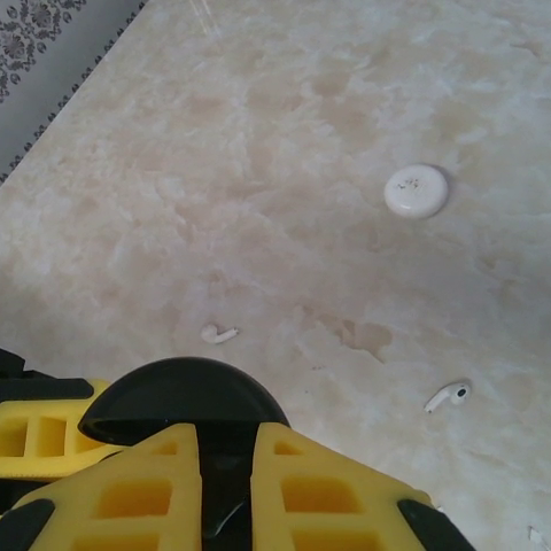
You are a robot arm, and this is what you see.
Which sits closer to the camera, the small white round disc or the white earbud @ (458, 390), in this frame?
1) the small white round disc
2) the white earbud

2)

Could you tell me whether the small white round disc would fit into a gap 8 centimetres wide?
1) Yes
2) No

1)

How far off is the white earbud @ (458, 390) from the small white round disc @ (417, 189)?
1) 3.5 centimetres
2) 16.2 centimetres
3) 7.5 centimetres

2)

